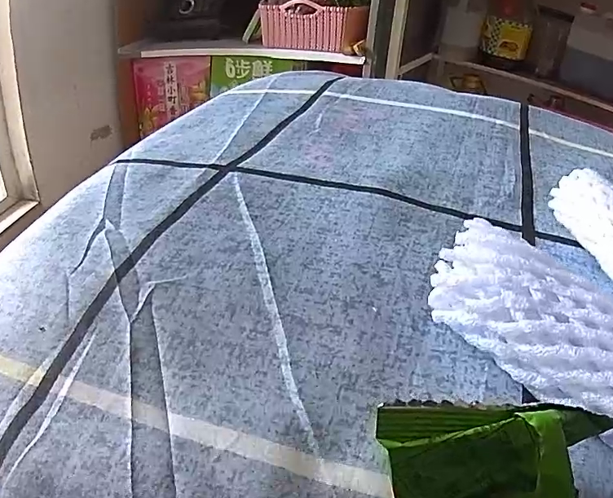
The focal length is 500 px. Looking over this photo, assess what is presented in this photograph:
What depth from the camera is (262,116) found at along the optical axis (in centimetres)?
36.0

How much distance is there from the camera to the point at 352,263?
20.4 centimetres

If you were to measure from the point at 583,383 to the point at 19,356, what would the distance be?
196mm

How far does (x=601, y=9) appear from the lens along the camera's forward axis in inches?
39.33

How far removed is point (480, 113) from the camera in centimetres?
37.3

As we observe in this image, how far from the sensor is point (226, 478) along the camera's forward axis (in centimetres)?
12.7

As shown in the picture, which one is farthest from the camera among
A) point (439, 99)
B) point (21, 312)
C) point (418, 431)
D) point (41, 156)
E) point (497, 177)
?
point (41, 156)

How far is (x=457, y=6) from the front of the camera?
106.8cm

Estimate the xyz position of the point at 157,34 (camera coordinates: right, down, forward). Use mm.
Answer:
(-415, -582, 1208)

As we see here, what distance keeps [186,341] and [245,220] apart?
7.8cm

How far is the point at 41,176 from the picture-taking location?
1146mm

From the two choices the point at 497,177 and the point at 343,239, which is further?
the point at 497,177

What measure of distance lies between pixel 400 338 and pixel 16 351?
5.83 inches

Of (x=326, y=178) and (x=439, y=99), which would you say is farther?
(x=439, y=99)

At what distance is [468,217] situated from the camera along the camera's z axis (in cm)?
24.3

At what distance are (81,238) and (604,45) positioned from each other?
45.49 inches

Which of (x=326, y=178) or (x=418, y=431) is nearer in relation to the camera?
(x=418, y=431)

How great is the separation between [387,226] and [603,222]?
0.097 meters

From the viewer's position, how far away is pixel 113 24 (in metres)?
1.165

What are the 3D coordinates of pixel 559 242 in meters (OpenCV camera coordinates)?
(0.122, -0.008, 0.226)

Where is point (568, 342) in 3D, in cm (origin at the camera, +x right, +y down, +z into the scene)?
(7.4, 2.4, 12.7)

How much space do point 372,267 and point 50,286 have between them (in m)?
0.139

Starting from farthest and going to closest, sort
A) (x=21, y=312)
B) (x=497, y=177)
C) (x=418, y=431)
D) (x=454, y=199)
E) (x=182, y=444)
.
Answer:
(x=497, y=177), (x=454, y=199), (x=21, y=312), (x=182, y=444), (x=418, y=431)
